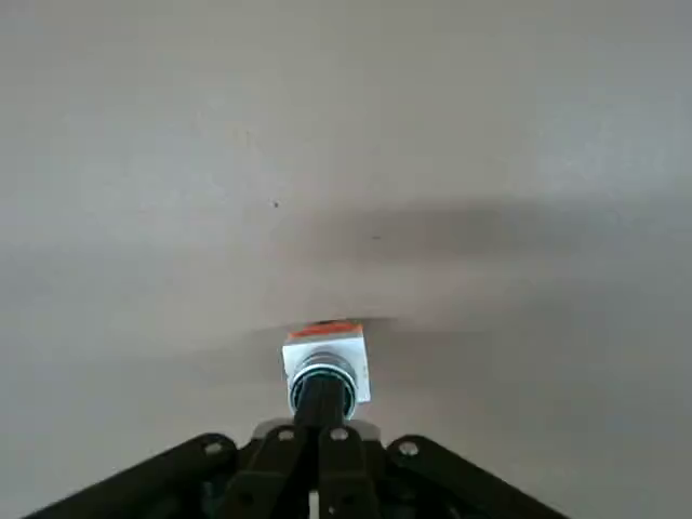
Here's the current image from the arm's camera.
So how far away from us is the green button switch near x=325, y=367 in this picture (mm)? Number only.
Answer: 169
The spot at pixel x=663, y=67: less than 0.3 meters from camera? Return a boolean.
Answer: True
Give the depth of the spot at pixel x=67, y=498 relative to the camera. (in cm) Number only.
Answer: 8.6
